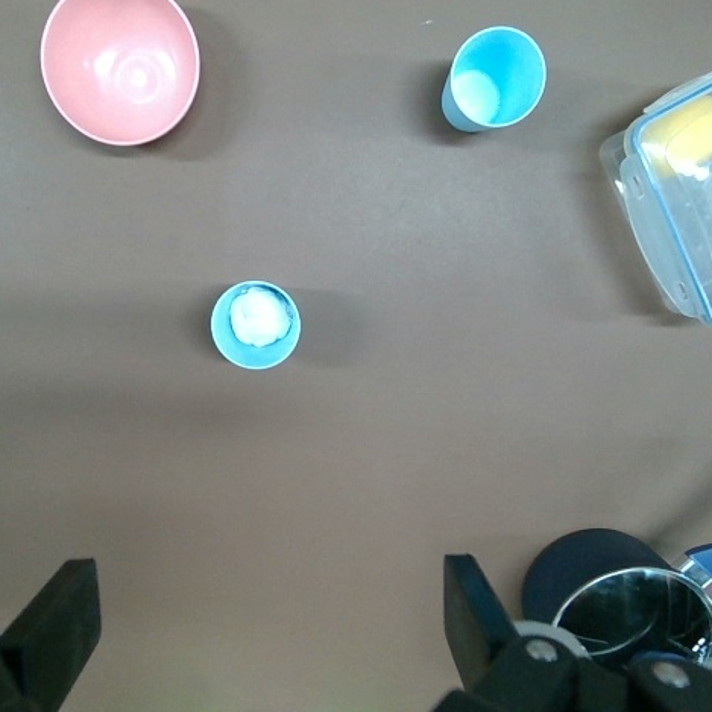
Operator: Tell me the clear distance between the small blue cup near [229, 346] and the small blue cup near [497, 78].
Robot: around 8 in
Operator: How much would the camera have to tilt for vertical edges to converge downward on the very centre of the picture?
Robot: around 12°
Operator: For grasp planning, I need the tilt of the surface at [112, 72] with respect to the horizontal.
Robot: around 11°
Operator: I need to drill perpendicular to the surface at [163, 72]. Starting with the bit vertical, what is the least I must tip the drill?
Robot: around 14°
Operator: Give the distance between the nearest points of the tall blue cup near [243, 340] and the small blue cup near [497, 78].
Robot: around 8 in
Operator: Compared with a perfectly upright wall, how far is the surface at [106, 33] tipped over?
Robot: around 59°
